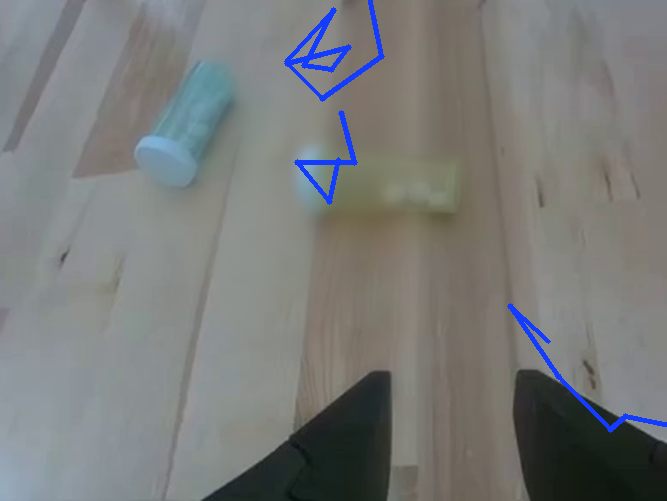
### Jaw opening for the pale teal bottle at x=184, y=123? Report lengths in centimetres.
2.7 cm.

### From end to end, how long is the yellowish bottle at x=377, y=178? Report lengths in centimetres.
6.4 cm.

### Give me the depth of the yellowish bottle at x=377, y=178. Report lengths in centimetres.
23.8 cm.

